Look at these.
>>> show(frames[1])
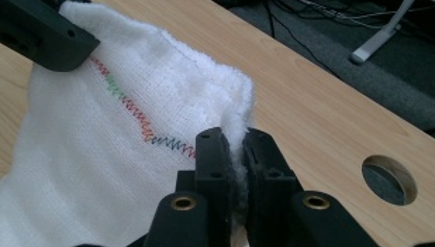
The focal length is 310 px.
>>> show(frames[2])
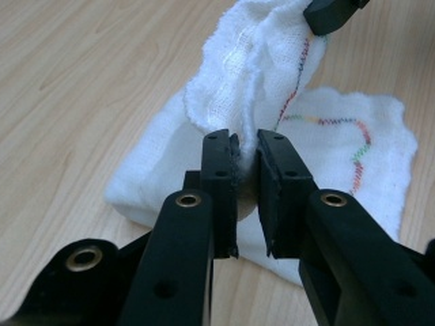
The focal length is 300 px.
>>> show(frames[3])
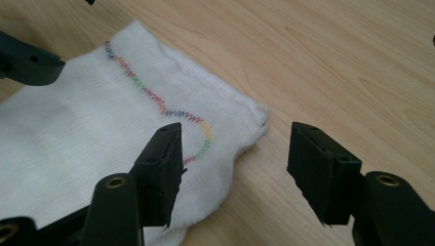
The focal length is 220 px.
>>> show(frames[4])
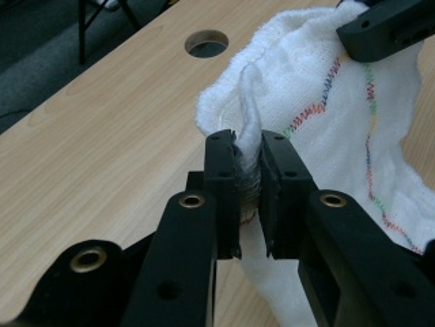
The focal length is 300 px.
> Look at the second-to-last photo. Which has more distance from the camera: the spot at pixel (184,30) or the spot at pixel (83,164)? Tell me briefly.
It would be the spot at pixel (184,30).
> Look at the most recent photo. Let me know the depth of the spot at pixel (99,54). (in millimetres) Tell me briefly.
The spot at pixel (99,54) sits about 1353 mm away.
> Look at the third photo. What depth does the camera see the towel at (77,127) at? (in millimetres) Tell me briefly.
Somewhere near 144 mm.
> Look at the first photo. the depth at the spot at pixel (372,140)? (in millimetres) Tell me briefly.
About 301 mm.
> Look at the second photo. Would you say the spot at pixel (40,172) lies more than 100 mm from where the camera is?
yes
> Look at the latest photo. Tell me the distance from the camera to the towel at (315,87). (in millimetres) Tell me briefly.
127 mm from the camera.
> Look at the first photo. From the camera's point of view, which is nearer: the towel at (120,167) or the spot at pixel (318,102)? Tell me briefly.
Should be the towel at (120,167).
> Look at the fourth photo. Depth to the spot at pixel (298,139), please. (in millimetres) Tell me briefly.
Roughly 124 mm from the viewpoint.
